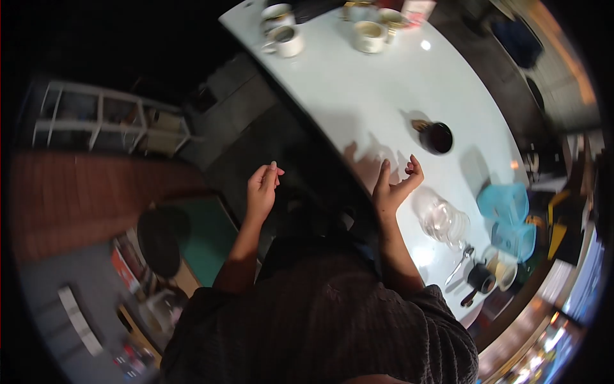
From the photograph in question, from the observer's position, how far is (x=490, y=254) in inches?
16.83

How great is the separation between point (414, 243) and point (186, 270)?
2.898 ft

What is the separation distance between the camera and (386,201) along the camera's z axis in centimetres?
37.7

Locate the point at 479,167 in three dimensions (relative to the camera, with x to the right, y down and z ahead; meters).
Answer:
(0.494, -0.090, 0.410)

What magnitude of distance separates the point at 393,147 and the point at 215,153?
4.566 feet

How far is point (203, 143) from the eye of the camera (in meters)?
1.461

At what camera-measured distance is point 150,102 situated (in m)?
0.962

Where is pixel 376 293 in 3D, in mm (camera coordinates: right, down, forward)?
(100, 144, 259)

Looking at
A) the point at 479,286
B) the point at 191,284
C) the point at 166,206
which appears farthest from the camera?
the point at 166,206

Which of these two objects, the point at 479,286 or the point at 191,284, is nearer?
the point at 479,286

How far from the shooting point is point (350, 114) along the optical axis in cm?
45.6

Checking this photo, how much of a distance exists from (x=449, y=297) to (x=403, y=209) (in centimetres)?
35.8

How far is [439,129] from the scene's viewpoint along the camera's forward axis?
374 millimetres

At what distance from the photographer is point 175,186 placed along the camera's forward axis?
1.035 m

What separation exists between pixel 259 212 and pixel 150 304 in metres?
0.690

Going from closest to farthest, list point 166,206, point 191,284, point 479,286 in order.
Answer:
point 479,286
point 191,284
point 166,206

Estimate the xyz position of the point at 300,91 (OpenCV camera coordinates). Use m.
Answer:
(-0.024, -0.281, 0.464)

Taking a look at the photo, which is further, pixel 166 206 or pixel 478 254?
pixel 166 206

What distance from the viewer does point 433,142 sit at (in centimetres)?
38.9

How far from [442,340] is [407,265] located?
0.222 m

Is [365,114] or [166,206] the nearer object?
[365,114]

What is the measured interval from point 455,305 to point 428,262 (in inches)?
9.23

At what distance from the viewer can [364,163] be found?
46.3cm
